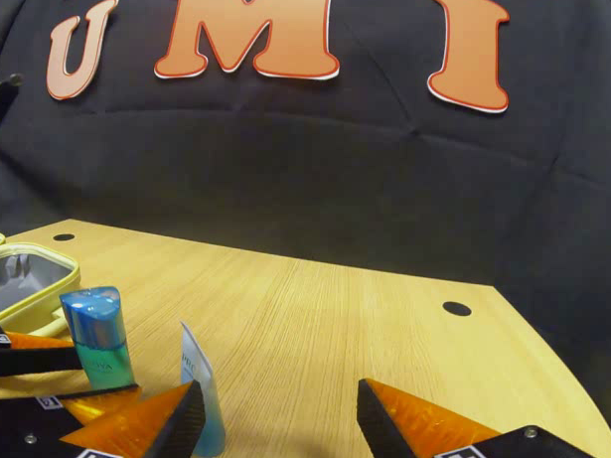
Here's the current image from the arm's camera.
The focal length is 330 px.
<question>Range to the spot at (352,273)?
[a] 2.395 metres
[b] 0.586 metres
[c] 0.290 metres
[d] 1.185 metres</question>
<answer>[b]</answer>
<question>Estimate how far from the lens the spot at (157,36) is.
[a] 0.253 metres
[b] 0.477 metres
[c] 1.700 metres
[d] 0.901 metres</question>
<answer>[b]</answer>
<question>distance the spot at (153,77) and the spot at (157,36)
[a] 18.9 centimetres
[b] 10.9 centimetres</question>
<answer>[b]</answer>
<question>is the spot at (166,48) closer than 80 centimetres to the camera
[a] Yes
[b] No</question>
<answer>[a]</answer>
